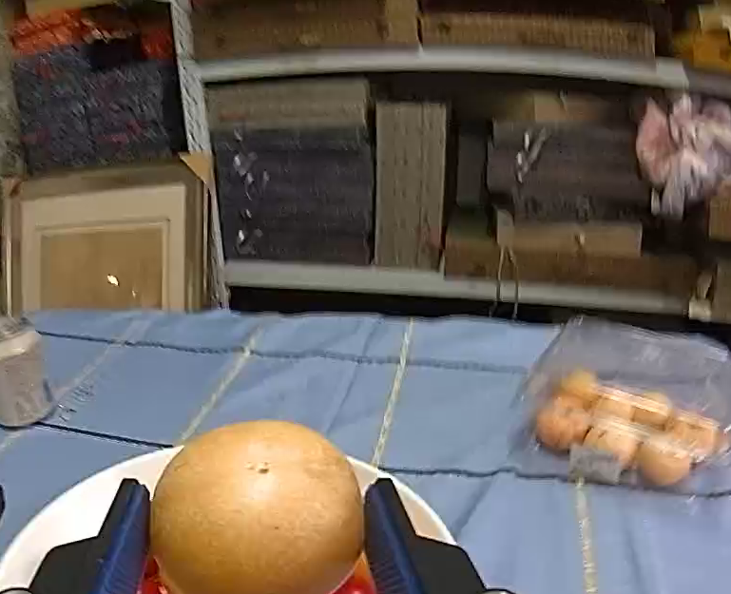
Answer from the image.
The distance between the lens and the large round tan fruit at (257, 519) is 10.2 cm.
Seen from the camera, the spot at pixel (10, 426) lies further off than the spot at pixel (448, 496) by about 6.3 cm.
The distance of the spot at pixel (657, 202) from the large round tan fruit at (257, 519) is about 128.1 cm.
The camera is separated from the spot at pixel (264, 268) by 147.7 cm.
